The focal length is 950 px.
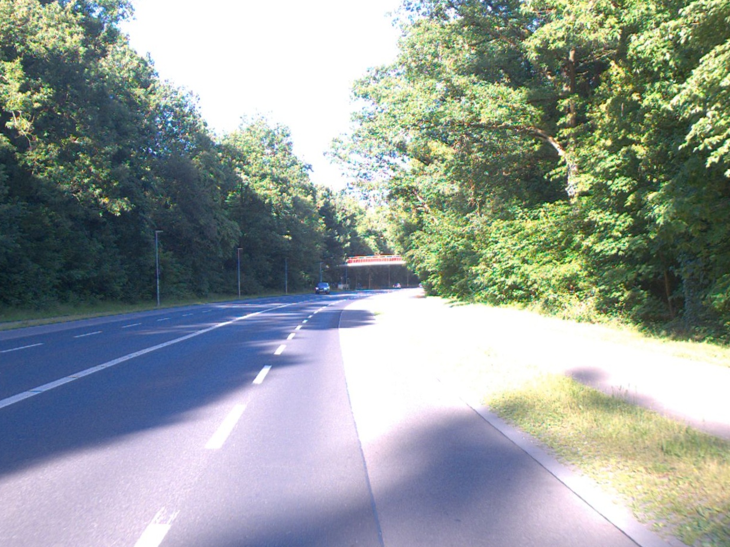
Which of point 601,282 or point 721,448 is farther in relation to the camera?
point 601,282

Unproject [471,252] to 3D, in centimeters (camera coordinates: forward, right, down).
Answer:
(5478, 613, -115)

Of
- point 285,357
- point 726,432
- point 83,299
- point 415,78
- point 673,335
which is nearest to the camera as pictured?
point 726,432

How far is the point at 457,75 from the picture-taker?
43351mm

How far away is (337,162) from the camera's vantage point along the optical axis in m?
74.8

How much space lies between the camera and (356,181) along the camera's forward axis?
73912 mm

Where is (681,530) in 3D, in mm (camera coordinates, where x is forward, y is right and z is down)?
(6176, 2035, 1575)

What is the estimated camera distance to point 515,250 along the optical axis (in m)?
41.6

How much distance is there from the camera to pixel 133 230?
68302 millimetres

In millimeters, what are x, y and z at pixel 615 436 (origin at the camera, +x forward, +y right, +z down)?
(9518, 2485, 1542)

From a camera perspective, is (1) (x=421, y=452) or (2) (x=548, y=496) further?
(1) (x=421, y=452)

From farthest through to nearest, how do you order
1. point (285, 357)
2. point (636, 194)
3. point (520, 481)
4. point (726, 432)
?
point (636, 194) → point (285, 357) → point (726, 432) → point (520, 481)

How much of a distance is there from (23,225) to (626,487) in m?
45.6

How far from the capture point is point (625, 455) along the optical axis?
8.78 m

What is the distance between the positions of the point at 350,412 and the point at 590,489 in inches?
185

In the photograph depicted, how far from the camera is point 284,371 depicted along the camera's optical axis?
1694 cm

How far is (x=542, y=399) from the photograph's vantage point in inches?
501

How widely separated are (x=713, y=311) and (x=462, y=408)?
12622 mm

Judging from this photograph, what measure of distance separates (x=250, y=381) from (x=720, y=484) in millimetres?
9009

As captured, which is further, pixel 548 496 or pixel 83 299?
pixel 83 299

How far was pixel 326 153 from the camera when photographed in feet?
257

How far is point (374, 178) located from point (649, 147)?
54664 mm

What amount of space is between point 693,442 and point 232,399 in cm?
634
